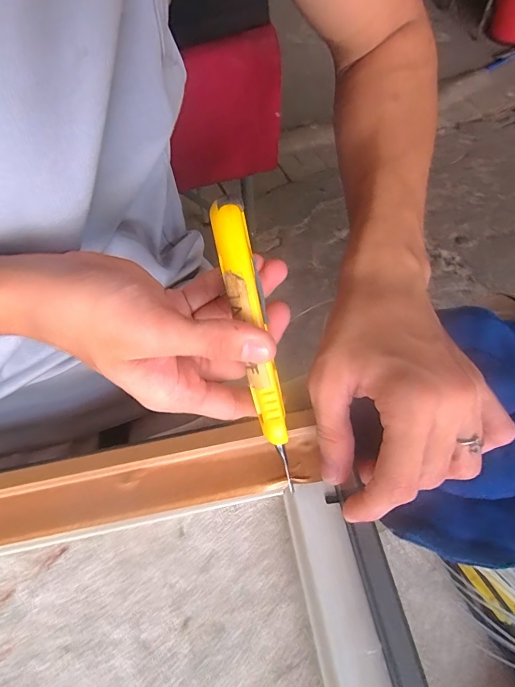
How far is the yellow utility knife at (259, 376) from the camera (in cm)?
18.9
